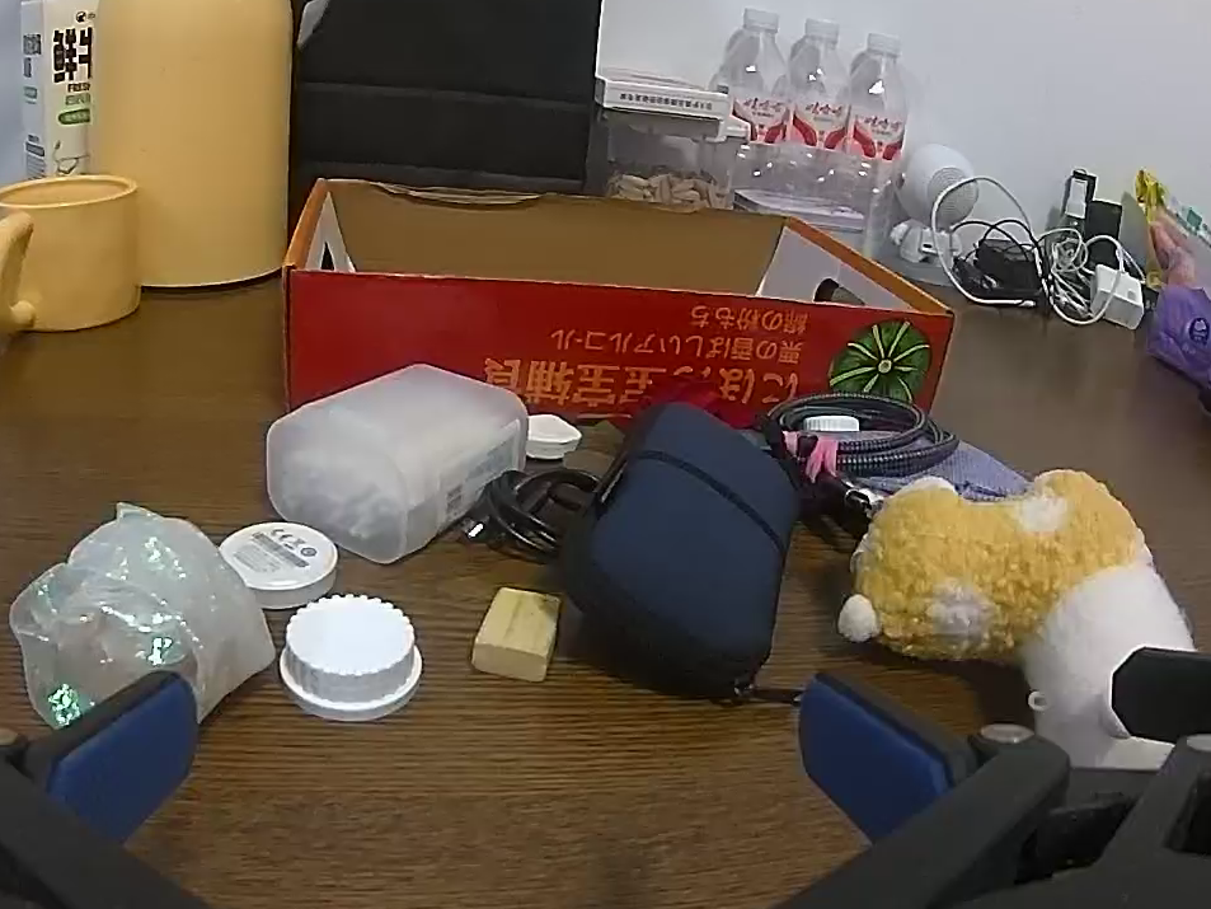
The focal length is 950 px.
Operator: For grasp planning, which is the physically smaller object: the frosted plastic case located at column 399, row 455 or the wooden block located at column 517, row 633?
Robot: the wooden block
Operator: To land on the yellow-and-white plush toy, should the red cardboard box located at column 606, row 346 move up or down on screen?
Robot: down
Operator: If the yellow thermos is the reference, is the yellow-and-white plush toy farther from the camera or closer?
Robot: closer
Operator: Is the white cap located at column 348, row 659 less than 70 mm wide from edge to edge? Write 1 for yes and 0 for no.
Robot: 1
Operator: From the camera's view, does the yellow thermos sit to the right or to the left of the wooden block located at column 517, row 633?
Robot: left
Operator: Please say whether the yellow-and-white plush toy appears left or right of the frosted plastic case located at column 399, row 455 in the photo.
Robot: right
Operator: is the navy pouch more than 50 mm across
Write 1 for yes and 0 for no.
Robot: 1
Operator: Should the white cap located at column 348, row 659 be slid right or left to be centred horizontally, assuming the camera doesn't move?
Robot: right
